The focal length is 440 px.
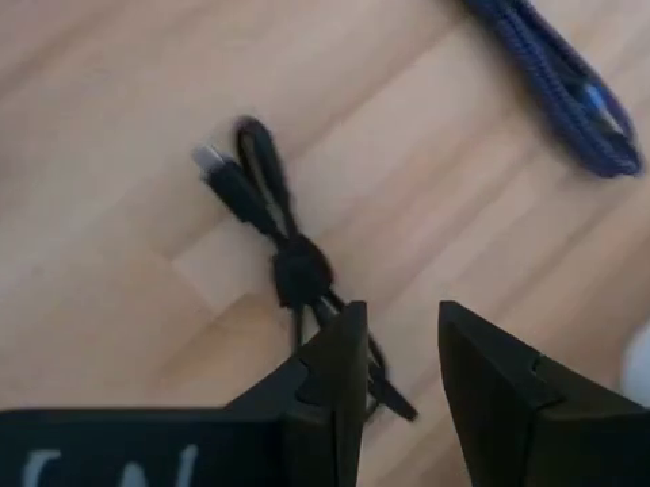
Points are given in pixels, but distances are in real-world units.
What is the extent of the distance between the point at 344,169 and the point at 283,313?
1.98 inches

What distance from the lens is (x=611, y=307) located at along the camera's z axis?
0.162 meters

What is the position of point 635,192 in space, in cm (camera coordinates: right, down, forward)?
(12.4, -2.0, 16.3)

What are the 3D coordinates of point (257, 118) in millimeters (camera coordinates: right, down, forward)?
(-21, -39, 139)

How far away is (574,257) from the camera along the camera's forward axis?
15.9 cm

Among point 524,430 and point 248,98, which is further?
point 248,98

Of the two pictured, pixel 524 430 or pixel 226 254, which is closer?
pixel 524 430

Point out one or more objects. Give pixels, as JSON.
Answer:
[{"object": "small black bundled USB cable", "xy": [285, 250]}]

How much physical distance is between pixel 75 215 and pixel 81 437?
0.110 meters

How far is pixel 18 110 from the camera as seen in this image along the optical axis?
0.129 m

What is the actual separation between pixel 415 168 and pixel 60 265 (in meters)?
0.112

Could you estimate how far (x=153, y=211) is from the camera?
0.443 feet

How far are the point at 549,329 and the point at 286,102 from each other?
0.409 ft

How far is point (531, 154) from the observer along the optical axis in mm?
155

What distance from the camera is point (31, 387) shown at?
0.427 feet

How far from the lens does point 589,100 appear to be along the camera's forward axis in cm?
14.6

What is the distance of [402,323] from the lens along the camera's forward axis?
14.8cm

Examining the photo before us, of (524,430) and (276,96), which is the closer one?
(524,430)
